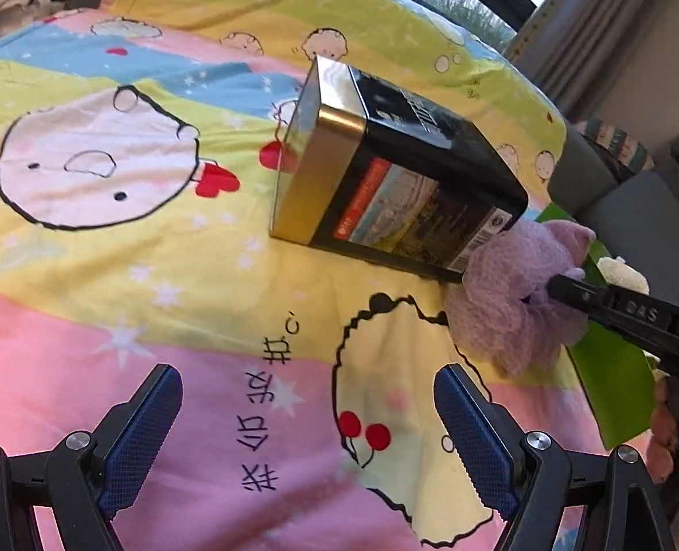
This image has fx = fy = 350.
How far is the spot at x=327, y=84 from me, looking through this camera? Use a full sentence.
The scene depth at the spot at x=327, y=84 is 18.0 centimetres.
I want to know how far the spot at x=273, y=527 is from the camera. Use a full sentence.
From the viewpoint of this photo, the spot at x=273, y=527 is 10.3 centimetres away.
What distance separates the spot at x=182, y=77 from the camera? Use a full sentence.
The spot at x=182, y=77 sits 27.7 centimetres from the camera.
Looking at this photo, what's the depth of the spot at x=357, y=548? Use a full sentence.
The photo places the spot at x=357, y=548 at a depth of 10.6 centimetres.
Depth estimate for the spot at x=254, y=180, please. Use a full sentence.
In this image, the depth of the spot at x=254, y=180 is roughly 24.0 centimetres.
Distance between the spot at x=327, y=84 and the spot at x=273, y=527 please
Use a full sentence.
The Euclidean distance from the spot at x=327, y=84 to the spot at x=273, y=527 measures 21.5 centimetres.
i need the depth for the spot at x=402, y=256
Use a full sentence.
The camera is separated from the spot at x=402, y=256 by 22.7 centimetres.
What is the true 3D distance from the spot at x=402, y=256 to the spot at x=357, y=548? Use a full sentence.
A string stretched from the spot at x=402, y=256 to the spot at x=357, y=548 would measure 17.1 centimetres.
